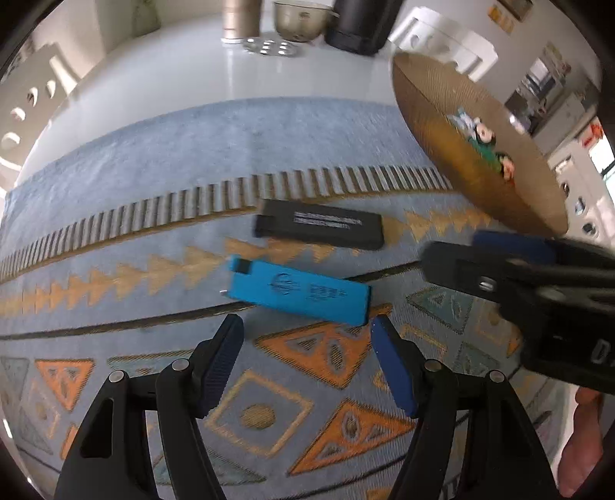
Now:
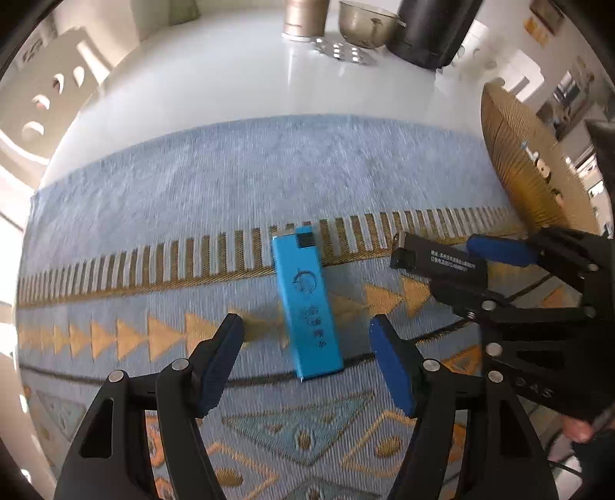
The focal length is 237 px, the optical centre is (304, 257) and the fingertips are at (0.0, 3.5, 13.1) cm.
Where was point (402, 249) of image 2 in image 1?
[263, 215]
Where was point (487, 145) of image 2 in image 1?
[402, 110]
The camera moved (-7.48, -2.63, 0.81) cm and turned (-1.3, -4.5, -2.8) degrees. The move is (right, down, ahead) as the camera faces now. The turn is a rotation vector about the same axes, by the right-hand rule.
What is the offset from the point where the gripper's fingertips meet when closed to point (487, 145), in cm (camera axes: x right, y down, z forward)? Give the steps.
Same point in image 1: (402, 110)
Lens distortion: too large to triangulate
Depth ≈ 16.5 cm
Right of the camera ≈ 18.4 cm
Down from the camera ≈ -11.3 cm
From the fingertips = (right, down, depth) - fingertips = (18.4, -11.3, 16.5) - (0.0, 3.5, 13.1) = (18.4, -14.8, 3.4) cm
Between the fingers? no
